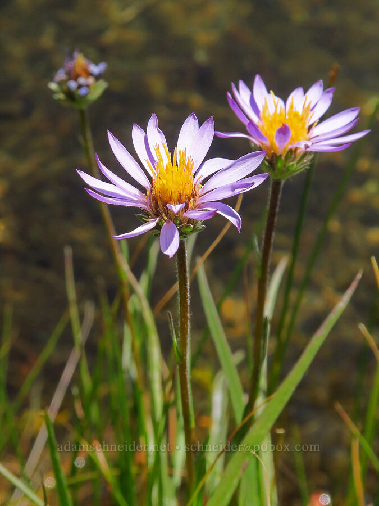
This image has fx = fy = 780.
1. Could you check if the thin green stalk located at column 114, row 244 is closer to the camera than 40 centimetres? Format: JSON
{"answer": true}
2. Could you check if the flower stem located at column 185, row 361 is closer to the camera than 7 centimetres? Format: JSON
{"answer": false}
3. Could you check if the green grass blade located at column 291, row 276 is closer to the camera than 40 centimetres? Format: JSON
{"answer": true}
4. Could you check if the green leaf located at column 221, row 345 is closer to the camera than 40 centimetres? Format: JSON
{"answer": true}
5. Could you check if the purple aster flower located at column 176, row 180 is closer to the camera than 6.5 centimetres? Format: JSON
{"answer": false}
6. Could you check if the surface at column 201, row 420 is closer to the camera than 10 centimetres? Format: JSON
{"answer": false}
